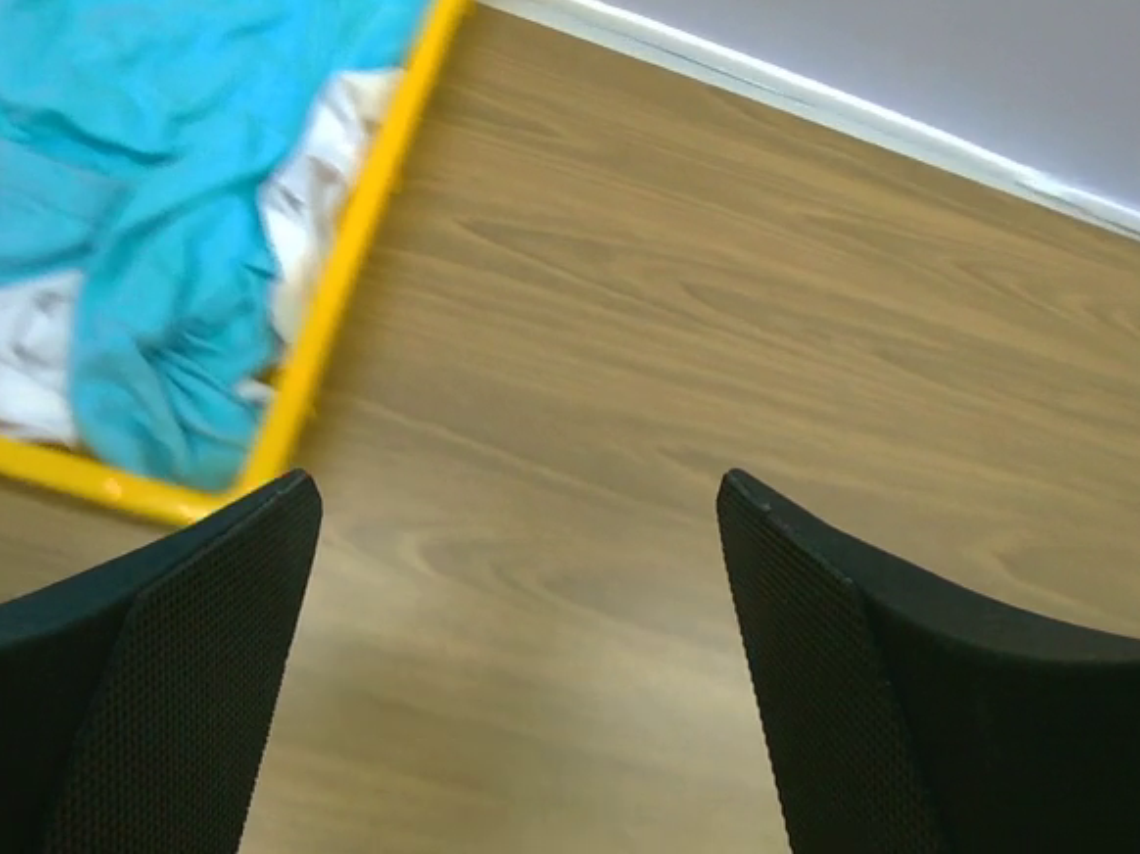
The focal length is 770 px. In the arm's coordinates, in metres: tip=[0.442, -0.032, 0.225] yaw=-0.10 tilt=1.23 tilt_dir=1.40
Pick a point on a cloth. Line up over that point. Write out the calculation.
Cloth: at (120, 71)
Where the gripper would land: (434, 593)
Gap right in the picture ≈ -0.156 m
Gap up in the picture ≈ 0.222 m
Picture right, in the arm's axes = (cos(yaw), sin(yaw)) = (cos(-0.10), sin(-0.10)) = (0.995, -0.100)
Picture up, in the arm's axes = (-sin(yaw), cos(yaw)) = (0.100, 0.995)
Move = gap right · picture right + gap up · picture up = -0.156 · (0.995, -0.100) + 0.222 · (0.100, 0.995) = (-0.133, 0.236) m
Goal = tip + move = (0.442, -0.032) + (-0.133, 0.236) = (0.309, 0.204) m
Distance to move = √((-0.133)² + 0.236²) = 0.271 m
Lined up already (within 0.02 m)? 0.271 ≥ 0.02, so no
